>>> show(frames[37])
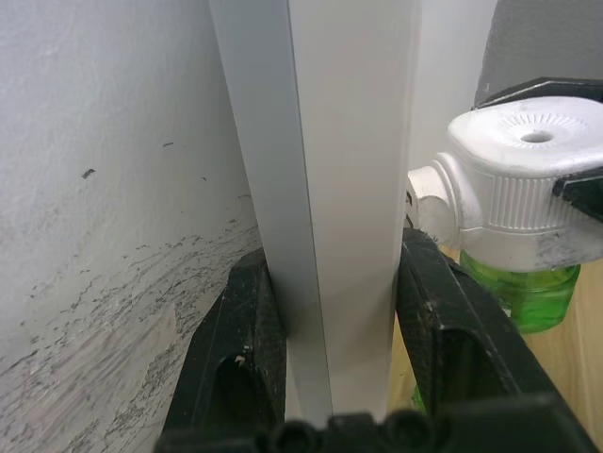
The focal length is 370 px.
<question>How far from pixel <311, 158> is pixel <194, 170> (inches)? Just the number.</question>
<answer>2.2</answer>
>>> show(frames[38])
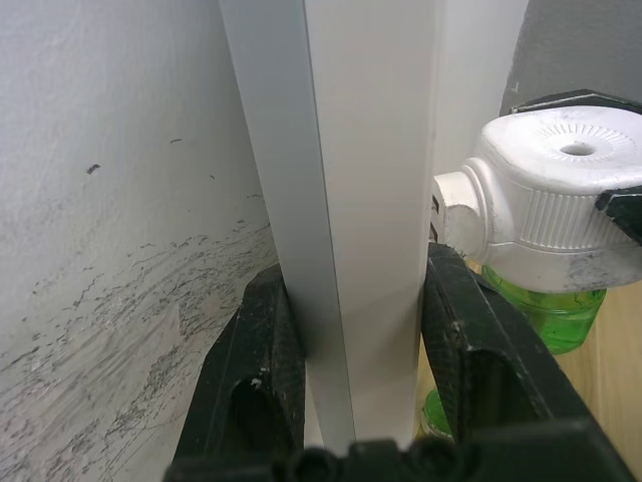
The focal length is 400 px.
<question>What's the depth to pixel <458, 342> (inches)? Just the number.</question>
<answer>2.5</answer>
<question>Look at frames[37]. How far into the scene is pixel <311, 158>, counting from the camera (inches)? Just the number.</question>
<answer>2.4</answer>
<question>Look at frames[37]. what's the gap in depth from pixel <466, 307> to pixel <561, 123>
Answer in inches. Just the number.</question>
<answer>1.6</answer>
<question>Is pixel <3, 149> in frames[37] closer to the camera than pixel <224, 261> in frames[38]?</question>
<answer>yes</answer>
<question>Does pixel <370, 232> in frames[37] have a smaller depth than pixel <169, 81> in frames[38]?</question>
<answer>yes</answer>
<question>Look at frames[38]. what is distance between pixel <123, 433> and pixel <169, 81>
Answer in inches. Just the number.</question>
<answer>4.0</answer>
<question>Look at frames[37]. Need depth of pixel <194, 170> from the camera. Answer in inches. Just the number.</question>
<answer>4.2</answer>
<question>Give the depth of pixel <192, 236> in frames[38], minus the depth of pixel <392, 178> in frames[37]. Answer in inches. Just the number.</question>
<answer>2.0</answer>
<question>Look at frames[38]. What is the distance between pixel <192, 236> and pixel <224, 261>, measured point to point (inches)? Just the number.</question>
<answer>0.7</answer>
